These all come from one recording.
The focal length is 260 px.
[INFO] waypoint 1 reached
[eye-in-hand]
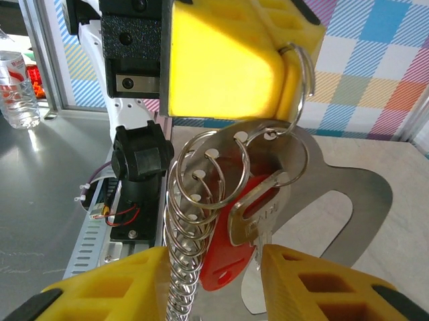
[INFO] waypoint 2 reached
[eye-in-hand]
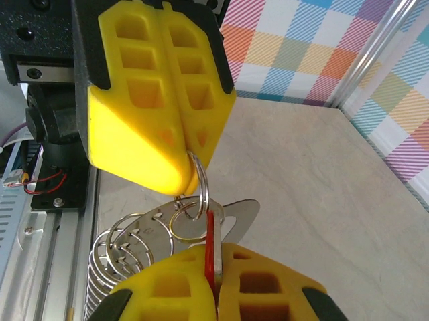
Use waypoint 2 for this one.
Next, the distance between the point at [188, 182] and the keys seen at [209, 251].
approx. 0.8 inches

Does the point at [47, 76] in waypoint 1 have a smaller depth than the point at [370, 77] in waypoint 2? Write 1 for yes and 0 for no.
1

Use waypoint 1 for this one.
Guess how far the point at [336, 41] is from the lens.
approx. 25.1 inches

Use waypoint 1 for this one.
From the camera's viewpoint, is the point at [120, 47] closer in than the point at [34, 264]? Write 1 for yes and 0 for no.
1

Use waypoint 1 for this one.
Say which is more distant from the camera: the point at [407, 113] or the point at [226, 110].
the point at [407, 113]

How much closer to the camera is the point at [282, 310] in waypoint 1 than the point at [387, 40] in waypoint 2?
26.5 inches

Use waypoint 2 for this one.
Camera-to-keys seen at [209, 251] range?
approx. 2.9 inches

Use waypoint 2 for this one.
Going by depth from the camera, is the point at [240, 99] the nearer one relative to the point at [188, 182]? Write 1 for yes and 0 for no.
0

